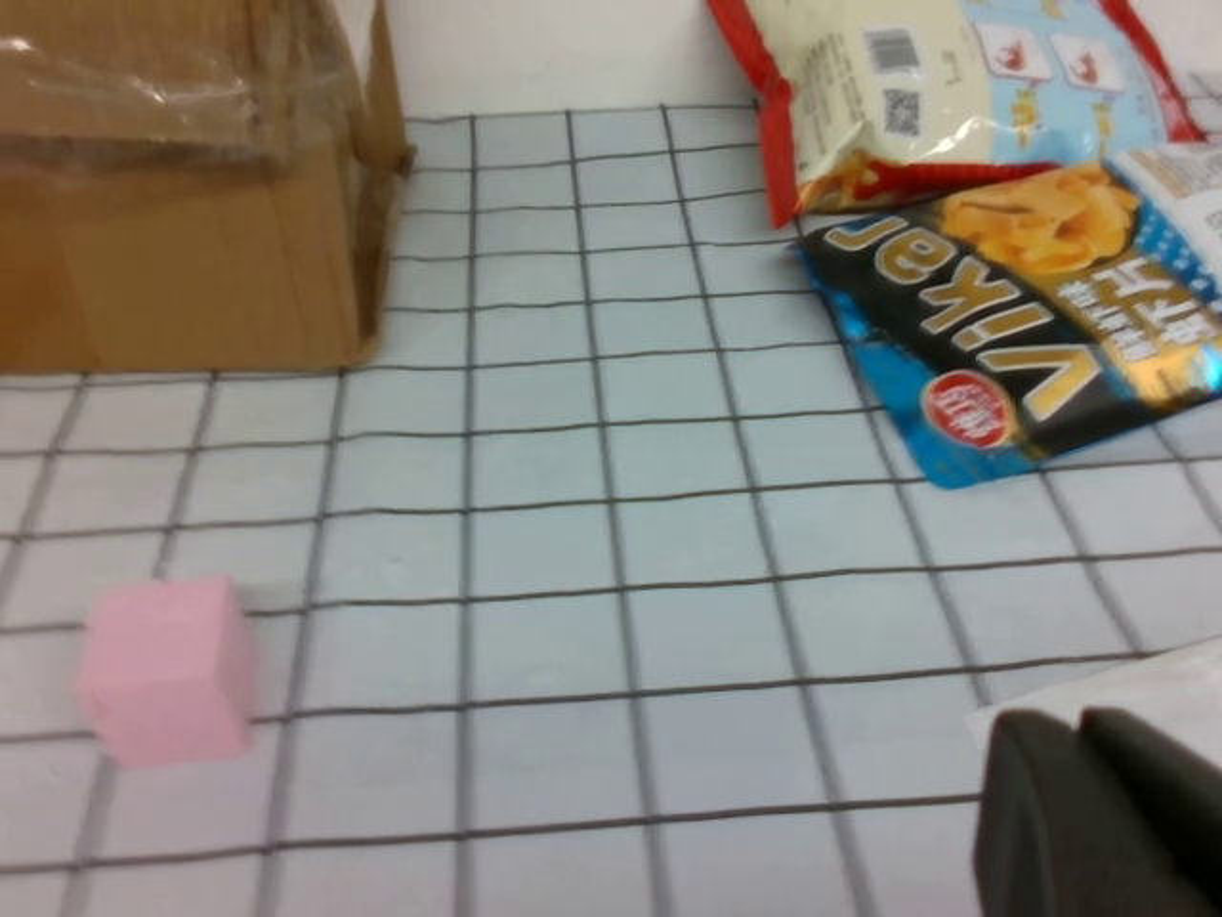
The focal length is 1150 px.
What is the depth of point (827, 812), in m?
0.316
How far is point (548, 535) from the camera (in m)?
0.388
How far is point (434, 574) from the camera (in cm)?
37.5
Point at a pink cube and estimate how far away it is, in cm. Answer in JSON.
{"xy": [167, 667], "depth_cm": 30.2}
